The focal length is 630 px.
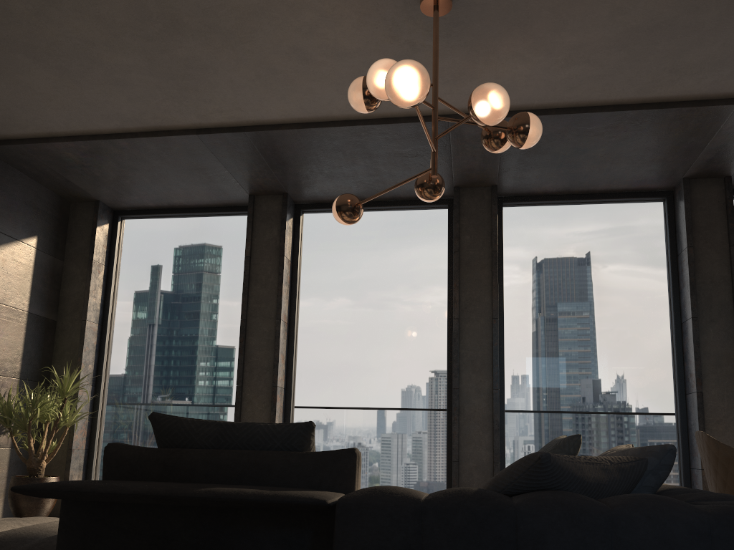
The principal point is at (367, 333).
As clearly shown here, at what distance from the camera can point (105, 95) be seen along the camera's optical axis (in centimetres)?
441

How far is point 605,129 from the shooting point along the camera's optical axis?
457 cm

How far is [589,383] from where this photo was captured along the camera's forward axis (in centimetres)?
544

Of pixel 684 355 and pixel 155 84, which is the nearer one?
pixel 155 84

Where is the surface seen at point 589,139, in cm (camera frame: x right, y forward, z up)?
(166, 472, 145)

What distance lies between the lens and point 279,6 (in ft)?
11.3

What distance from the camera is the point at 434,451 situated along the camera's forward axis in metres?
5.54

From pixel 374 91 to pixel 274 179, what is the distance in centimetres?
275

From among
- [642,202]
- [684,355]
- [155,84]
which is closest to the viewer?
[155,84]

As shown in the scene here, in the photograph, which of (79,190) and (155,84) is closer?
(155,84)

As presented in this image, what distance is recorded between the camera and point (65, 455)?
19.1 ft

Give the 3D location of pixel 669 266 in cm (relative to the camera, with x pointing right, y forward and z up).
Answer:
(263, 550, 58)

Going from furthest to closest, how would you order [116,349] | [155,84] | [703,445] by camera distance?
[116,349]
[155,84]
[703,445]

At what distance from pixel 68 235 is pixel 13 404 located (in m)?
1.74

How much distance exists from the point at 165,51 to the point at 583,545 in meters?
3.75

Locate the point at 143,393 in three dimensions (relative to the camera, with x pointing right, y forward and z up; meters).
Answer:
(-2.15, 6.08, -0.58)

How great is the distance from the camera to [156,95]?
173 inches

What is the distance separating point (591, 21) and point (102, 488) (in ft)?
11.3

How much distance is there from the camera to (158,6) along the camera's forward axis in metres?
3.49

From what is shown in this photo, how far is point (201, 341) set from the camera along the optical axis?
6.09 m

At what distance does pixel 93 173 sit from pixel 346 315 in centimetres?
257

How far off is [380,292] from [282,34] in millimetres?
2658

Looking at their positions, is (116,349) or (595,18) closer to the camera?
(595,18)
